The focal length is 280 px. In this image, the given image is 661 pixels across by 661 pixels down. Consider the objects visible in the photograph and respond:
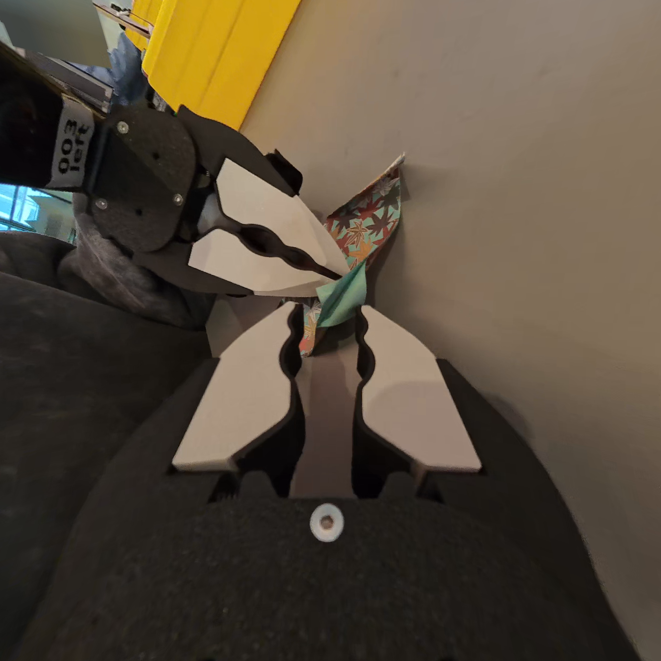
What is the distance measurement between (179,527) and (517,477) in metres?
0.068

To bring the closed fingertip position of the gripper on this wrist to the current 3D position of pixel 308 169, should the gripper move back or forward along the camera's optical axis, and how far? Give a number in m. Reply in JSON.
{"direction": "forward", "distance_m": 0.091}

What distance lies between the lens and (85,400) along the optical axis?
22.3cm

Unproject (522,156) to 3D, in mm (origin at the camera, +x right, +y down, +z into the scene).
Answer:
(83, -75, 120)

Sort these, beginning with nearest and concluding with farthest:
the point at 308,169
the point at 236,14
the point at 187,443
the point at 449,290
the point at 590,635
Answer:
the point at 590,635, the point at 187,443, the point at 449,290, the point at 308,169, the point at 236,14

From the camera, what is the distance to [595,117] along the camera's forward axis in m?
0.105

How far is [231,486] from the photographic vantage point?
0.206 feet

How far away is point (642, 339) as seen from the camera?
0.278ft

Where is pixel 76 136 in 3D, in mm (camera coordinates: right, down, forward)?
(-117, -90, 128)

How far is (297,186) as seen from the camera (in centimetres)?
18.4

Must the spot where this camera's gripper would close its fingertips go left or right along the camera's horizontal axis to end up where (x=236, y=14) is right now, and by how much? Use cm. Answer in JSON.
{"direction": "left", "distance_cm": 9.9}

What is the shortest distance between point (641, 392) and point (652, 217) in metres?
0.056

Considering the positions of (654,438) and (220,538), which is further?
(654,438)

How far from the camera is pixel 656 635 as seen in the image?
7.2 cm

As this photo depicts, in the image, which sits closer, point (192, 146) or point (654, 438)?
point (654, 438)

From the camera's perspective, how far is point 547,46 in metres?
0.122

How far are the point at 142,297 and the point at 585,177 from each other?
1.049ft

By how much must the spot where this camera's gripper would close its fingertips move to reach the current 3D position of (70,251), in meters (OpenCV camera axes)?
(-0.305, -0.082, 0.184)

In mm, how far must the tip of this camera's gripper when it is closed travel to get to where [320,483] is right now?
98

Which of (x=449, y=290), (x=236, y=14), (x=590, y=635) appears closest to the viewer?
(x=590, y=635)

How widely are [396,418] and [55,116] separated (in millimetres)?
171

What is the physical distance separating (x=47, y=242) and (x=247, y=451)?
1.375ft

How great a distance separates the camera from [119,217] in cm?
15.2

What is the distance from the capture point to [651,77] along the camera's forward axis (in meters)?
0.096

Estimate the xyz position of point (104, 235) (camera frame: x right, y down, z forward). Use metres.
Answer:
(-0.128, -0.054, 0.157)

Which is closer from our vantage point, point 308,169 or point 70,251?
point 308,169

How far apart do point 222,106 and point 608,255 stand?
419 millimetres
